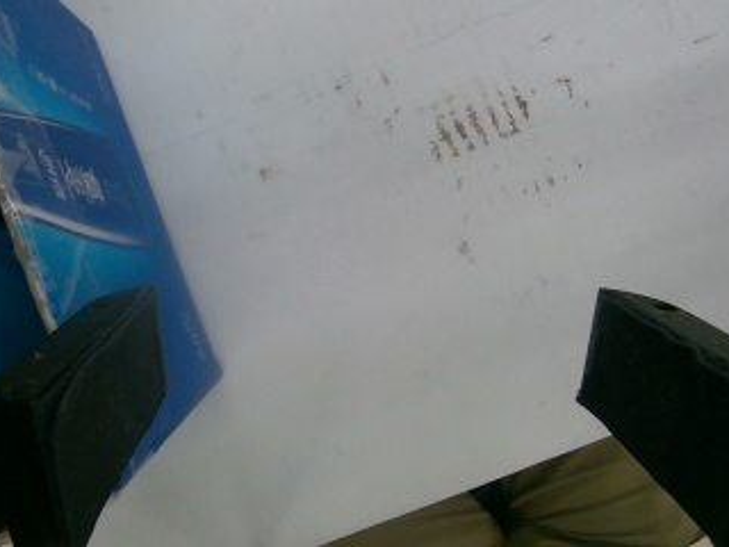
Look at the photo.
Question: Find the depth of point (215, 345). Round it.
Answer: Estimated at 0.33 m.

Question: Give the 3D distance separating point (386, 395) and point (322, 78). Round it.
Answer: Estimated: 0.22 m.

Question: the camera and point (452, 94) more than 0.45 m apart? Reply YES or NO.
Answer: NO.

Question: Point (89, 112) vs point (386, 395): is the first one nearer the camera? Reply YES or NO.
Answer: YES.

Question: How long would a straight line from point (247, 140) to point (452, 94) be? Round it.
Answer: That's roughly 0.14 m.

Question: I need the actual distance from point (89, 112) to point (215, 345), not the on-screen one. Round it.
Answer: Close to 0.16 m.

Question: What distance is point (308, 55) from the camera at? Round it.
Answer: It's roughly 0.33 m from the lens.

